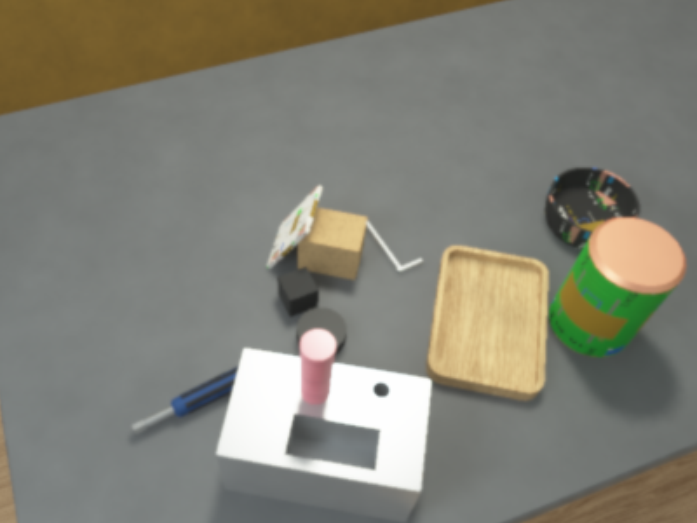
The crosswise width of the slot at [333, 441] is 31 mm.
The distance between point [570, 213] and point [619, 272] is 180 mm.
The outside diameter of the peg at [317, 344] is 23 mm.
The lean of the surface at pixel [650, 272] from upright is 90 deg.
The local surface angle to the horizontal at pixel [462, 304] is 0 deg.
